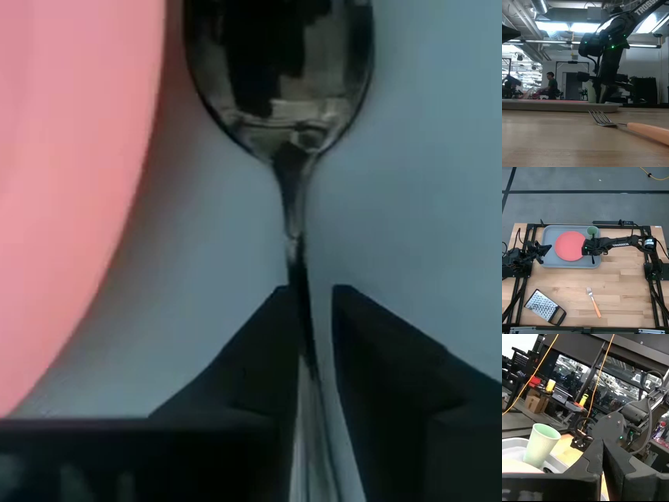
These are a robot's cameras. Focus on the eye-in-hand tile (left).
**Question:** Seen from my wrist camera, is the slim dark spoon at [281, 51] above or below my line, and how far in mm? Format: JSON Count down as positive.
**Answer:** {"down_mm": -53}

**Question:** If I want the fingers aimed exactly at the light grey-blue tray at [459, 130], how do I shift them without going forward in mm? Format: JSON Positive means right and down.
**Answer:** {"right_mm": 28, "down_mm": -38}

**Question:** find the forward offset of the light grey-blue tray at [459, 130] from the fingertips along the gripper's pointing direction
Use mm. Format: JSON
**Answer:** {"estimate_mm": 9}

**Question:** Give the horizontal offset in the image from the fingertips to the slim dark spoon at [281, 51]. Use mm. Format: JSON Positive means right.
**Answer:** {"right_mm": -9}

